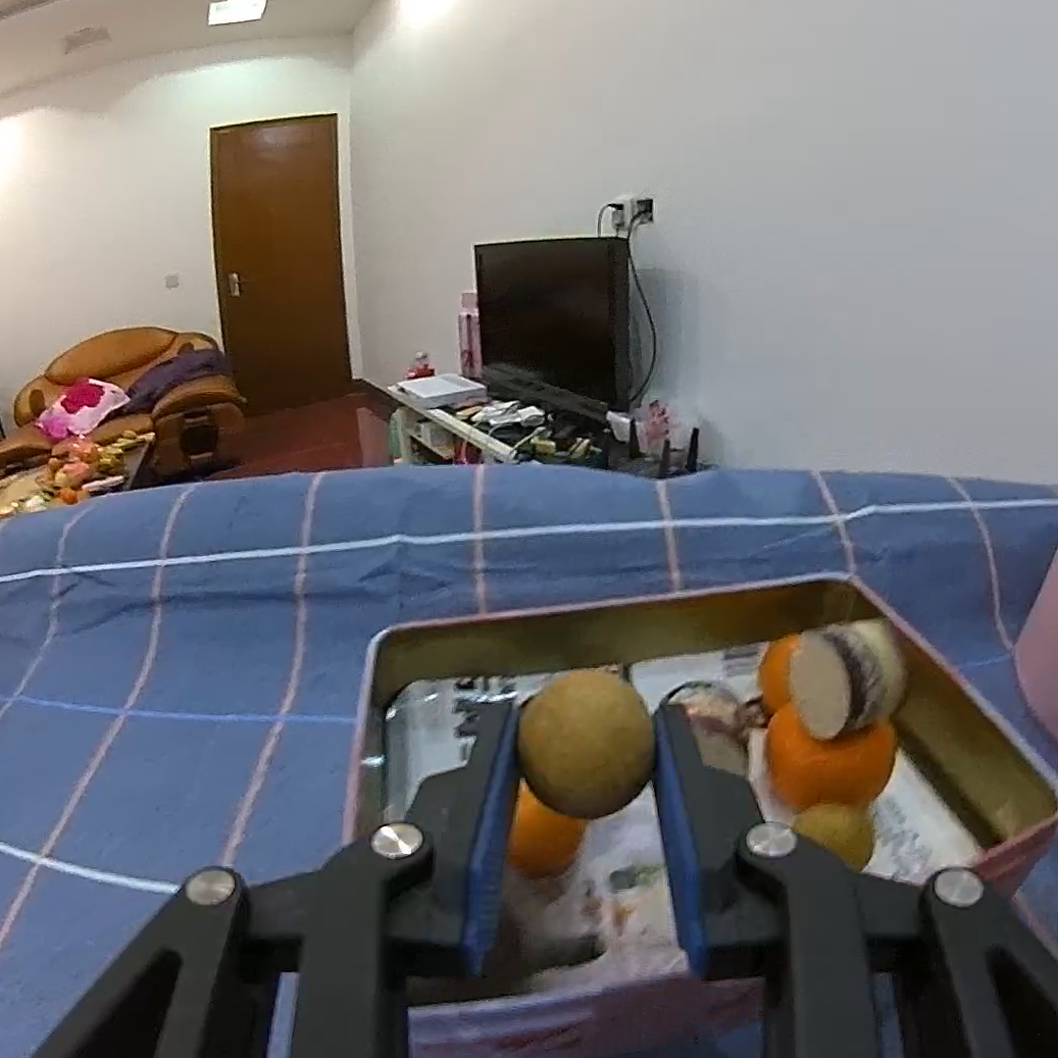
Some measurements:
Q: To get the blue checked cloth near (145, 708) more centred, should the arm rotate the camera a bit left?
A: yes
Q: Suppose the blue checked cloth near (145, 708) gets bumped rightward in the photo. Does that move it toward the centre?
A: yes
